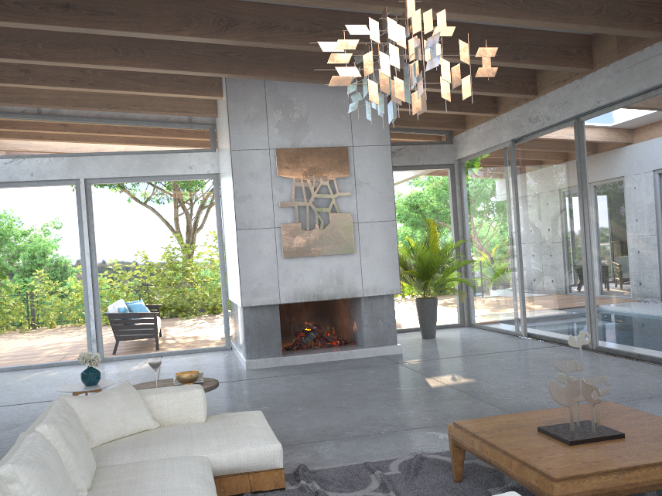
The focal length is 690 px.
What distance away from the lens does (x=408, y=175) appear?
11.1m

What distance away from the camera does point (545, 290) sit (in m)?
9.01

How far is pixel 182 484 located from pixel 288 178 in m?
5.70

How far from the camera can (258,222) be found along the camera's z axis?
8.41 m

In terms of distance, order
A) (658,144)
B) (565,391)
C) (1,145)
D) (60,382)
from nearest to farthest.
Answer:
(565,391) → (658,144) → (60,382) → (1,145)

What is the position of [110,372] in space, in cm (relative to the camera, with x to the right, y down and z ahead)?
(-287, 162, 888)

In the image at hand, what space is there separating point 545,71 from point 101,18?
515 cm

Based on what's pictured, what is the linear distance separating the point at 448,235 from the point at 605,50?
4513mm

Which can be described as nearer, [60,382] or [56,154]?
[60,382]

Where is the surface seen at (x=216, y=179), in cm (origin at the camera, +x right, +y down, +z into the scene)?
(-174, -103, 1040)

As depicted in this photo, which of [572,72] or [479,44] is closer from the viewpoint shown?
[479,44]

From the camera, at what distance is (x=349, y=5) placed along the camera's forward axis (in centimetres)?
570

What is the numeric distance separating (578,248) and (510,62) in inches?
95.8

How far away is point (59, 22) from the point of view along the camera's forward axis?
6.26 m

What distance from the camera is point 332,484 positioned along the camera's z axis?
12.8 feet

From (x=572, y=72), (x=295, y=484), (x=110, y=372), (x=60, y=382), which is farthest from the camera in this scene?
(x=110, y=372)

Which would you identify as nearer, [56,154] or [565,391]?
[565,391]

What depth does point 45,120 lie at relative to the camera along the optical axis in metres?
9.92

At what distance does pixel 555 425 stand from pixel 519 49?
16.0ft

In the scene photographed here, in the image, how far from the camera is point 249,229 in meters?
8.38

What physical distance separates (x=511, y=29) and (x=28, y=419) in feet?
20.2

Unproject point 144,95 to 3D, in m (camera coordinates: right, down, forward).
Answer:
(-2.62, -2.14, 9.68)

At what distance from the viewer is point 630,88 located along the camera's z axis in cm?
693
